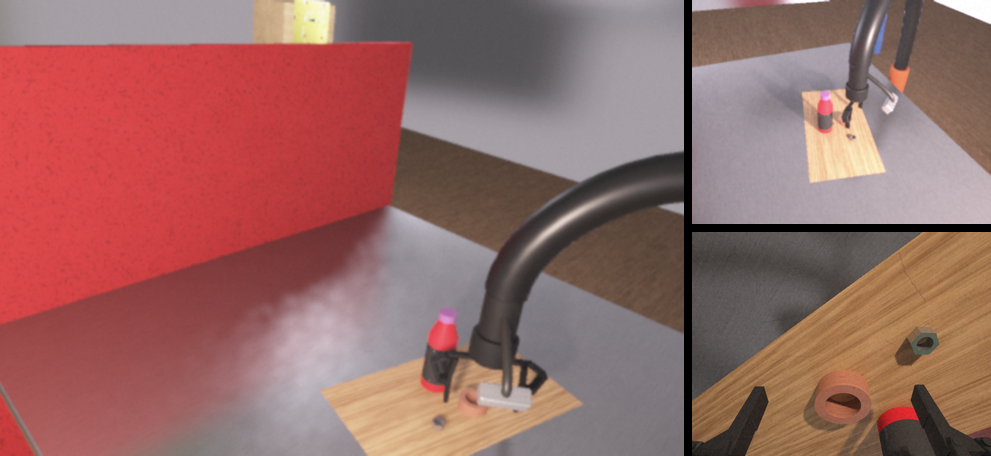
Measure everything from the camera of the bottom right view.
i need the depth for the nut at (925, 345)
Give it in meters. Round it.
0.15 m
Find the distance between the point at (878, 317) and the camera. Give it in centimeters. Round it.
14 cm
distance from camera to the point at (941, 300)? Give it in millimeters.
134 mm
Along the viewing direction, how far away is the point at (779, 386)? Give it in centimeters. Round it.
18 cm
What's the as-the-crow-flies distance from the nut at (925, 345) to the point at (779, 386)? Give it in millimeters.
135 mm
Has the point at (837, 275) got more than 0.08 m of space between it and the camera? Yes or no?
yes
